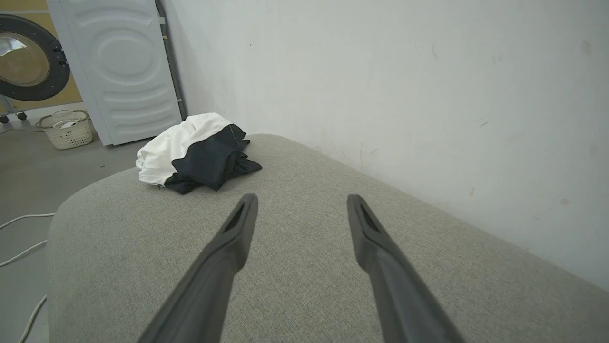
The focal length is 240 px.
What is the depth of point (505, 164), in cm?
38.6
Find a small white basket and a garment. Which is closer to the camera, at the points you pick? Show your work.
Small white basket: at (66, 126), depth ≈ 133.8 cm
Garment: at (193, 157), depth ≈ 37.9 cm
Compare the depths: 37.9 < 133.8
Answer: garment
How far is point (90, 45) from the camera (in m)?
1.143
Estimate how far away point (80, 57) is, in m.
1.138
